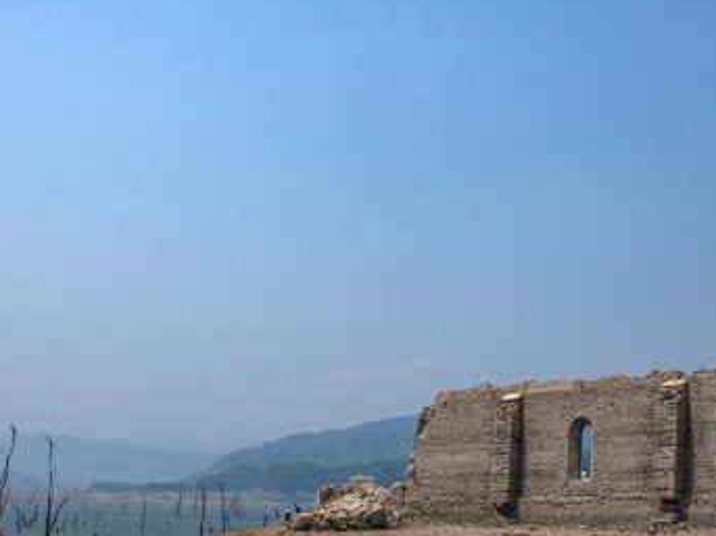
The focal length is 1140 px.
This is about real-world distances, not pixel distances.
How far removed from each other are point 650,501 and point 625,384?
12.3 feet

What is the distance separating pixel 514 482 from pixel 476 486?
5.65 feet

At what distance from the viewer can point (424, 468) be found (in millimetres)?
40487

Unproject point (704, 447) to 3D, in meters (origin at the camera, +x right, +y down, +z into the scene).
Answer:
(9.86, 5.11, 31.73)

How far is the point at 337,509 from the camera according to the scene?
4046 cm

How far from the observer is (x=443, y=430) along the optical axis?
4051 cm

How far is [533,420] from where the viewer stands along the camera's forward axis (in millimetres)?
37373

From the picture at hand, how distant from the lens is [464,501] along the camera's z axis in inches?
1524

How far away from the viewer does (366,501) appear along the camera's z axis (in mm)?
40299

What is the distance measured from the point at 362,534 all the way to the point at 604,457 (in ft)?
28.7

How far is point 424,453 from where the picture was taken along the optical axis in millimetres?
40751

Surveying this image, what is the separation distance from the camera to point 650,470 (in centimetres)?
3284

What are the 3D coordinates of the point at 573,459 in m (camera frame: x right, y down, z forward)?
(6.88, 6.15, 35.97)

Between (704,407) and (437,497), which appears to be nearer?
(704,407)

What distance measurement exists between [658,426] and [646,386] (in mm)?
1405

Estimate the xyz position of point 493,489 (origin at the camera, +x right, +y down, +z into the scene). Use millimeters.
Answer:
(4512, 7353, 37497)

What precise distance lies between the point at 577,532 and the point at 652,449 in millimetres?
3334

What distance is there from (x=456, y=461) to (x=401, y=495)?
2881mm

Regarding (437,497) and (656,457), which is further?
(437,497)

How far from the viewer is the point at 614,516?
33.4 m
